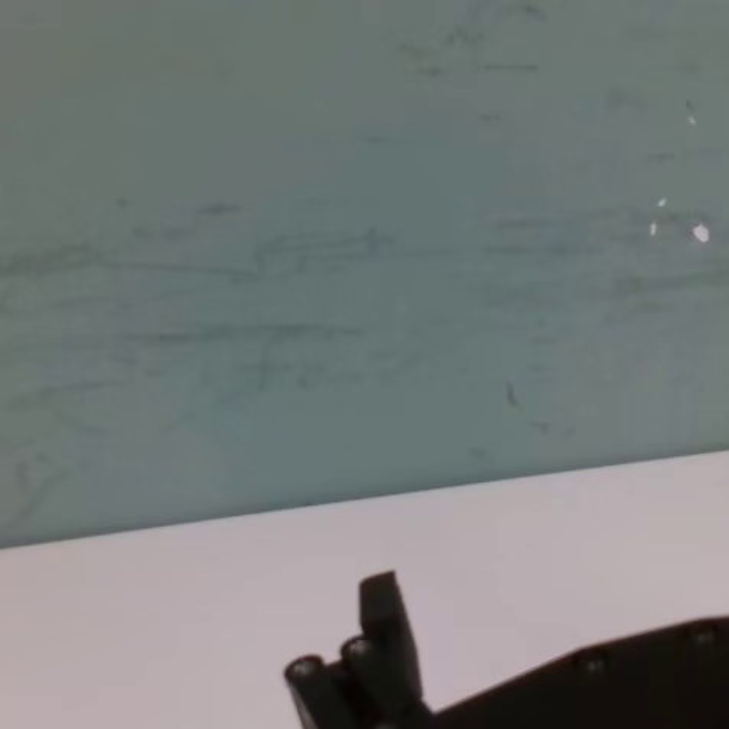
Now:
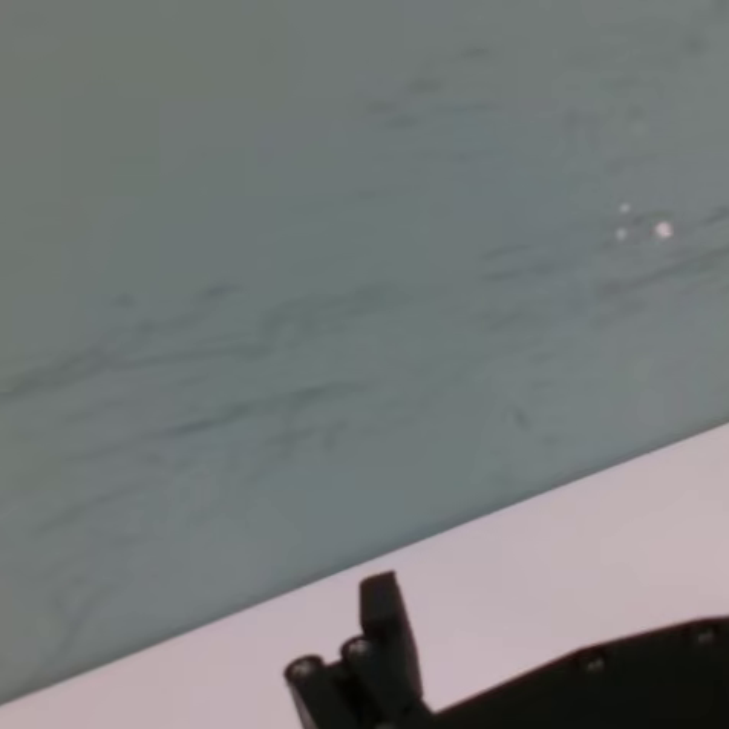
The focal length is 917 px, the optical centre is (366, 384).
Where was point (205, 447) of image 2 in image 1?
[184, 362]
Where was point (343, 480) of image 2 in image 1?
[315, 421]
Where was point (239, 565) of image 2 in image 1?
[200, 481]
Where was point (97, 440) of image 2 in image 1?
[81, 333]
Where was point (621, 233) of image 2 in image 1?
[652, 229]
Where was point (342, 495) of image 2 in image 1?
[312, 436]
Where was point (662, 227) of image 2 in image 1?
[699, 231]
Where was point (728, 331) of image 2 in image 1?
out of view
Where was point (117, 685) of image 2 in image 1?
[56, 564]
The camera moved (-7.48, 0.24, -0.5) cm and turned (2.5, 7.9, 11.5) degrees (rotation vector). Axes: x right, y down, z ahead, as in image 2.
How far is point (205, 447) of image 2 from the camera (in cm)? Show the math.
Match in image 1: (184, 362)
Lens distortion: small
Without the rotation = (184, 362) rotated by (-2.5, -7.9, -11.5) degrees = (52, 453)
Disparity in x = 52 - 205 = -153 px
Pixels from centre = 52 - 366 = -314 px
Depth = (focal length * move right - pixels from centre * move ahead) / disparity = (917 * (-7.48) - (-314) * (-0.5)) / (-153) = (-6859.16 - 157) / (-153) = -7016.16 / (-153) = 45.9 cm
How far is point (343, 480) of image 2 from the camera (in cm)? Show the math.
Match in image 1: (315, 421)
Lens distortion: small
Without the rotation = (315, 421) rotated by (-2.5, -7.9, -11.5) degrees = (200, 484)
Disparity in x = 200 - 343 = -143 px
Pixels from centre = 200 - 366 = -166 px
Depth = (focal length * move right - pixels from centre * move ahead) / disparity = (917 * (-7.48) - (-166) * (-0.5)) / (-143) = (-6859.16 - 83) / (-143) = -6942.16 / (-143) = 48.5 cm
